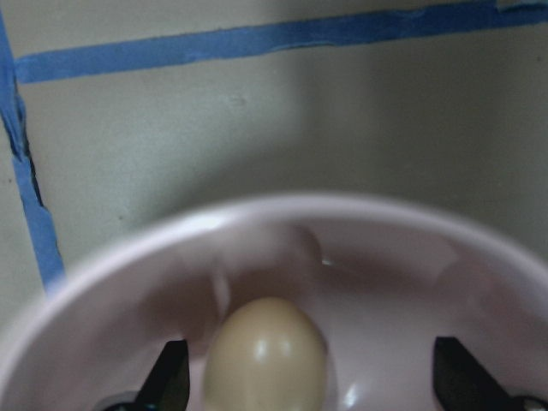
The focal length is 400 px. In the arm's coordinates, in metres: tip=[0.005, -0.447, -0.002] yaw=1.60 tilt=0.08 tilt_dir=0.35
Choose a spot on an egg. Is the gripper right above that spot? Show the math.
Egg: at (265, 354)
Spot straight below the gripper: (307, 349)
Offset right in the picture ~ -0.017 m
Offset up in the picture ~ 0.014 m
Picture right, in the arm's axes = (cos(yaw), sin(yaw)) = (cos(1.60), sin(1.60)) = (-0.029, 1.000)
Picture up, in the arm's axes = (-sin(yaw), cos(yaw)) = (-1.000, -0.029)
Move = offset right * picture right + offset up * picture up = -0.017 * (-0.029, 1.000) + 0.014 * (-1.000, -0.029) = (-0.014, -0.017) m
Target = tip + move = (0.005, -0.447) + (-0.014, -0.017) = (-0.009, -0.464) m
Distance to move = sqrt((-0.014)**2 + (-0.017)**2) = 0.022 m
Lined up (within 0.02 m)? 0.022 >= 0.02, so no
